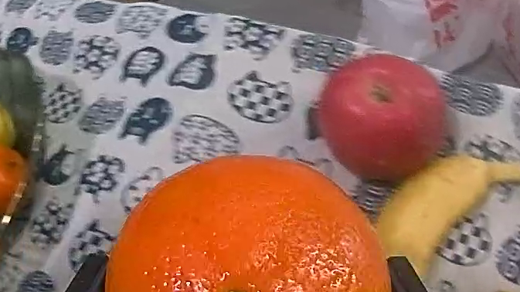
Operator: How much is the width of the red apple located at (379, 106)? Answer in a sentence.
Robot: The red apple located at (379, 106) is roughly 69 mm across.
Operator: The red apple located at (379, 106) or the orange located at (246, 277), which one's closer? Answer in a sentence.
Robot: In the comparison between the orange located at (246, 277) and the red apple located at (379, 106), the closer to the camera is the orange.
